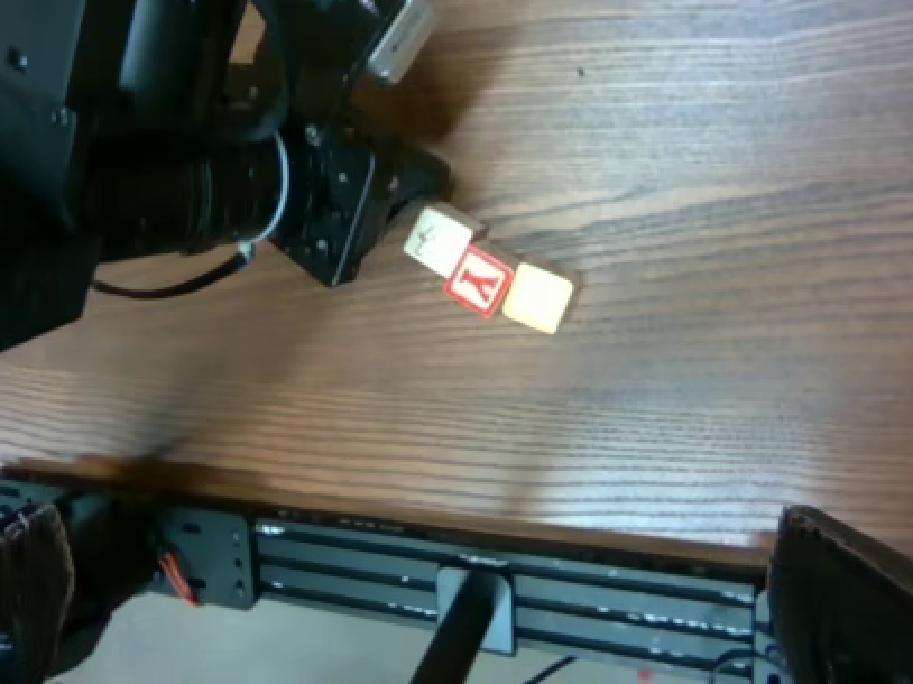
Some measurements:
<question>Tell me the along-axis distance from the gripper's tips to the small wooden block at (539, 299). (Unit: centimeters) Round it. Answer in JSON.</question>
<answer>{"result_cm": 27}</answer>
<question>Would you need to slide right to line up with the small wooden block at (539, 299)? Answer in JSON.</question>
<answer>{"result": true}</answer>
